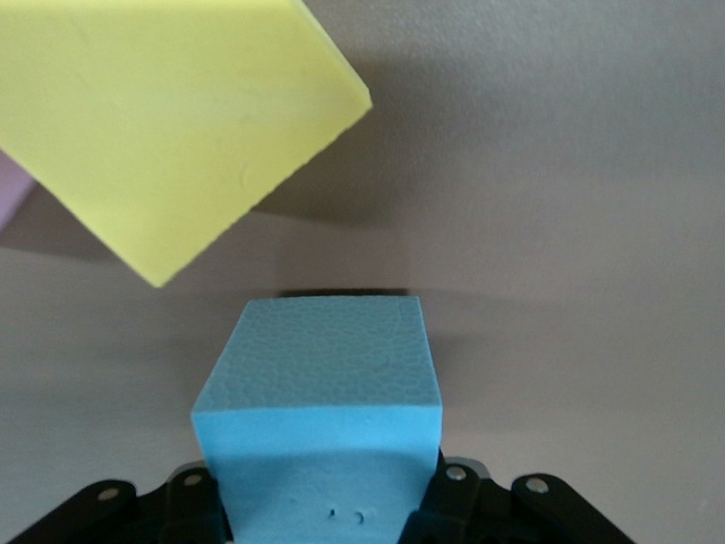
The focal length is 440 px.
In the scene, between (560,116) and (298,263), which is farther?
(298,263)

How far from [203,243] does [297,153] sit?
27 mm

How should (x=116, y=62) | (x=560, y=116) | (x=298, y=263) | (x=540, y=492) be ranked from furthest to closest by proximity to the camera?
(x=298, y=263) → (x=560, y=116) → (x=540, y=492) → (x=116, y=62)

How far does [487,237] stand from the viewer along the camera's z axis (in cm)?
15.0

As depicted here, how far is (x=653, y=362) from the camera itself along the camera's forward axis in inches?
6.70

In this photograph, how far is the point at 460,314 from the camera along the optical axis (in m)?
0.163

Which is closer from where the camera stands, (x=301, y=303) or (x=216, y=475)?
(x=216, y=475)

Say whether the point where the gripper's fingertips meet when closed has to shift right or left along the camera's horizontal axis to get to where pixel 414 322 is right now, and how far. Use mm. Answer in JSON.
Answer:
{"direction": "right", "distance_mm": 26}

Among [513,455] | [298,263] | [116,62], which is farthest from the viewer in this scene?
[513,455]

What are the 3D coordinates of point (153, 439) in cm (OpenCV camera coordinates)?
(-9.5, 7.4, 19.4)

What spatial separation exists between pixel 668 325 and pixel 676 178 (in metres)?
0.057

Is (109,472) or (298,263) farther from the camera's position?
(109,472)

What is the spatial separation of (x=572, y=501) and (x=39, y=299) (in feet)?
0.618

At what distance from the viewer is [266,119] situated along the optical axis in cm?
8.0

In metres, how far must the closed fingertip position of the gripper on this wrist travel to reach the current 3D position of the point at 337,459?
0.059

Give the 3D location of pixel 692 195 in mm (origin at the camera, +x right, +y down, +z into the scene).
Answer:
(107, -26, 142)

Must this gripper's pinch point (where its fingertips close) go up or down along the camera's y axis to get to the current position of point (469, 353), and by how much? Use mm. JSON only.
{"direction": "up", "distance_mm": 29}

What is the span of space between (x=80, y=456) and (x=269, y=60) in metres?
0.209

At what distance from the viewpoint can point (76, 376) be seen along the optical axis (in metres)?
0.180

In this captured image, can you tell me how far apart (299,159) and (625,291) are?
0.437 ft

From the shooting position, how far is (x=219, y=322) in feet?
0.549

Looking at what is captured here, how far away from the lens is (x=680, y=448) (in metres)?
0.189

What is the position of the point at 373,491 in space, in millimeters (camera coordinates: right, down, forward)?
(2, 55, 111)

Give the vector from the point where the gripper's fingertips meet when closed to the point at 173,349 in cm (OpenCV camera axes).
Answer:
(-6.5, -3.0, 0.9)

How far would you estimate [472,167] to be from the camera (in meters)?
0.140

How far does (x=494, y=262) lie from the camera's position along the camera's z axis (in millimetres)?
154
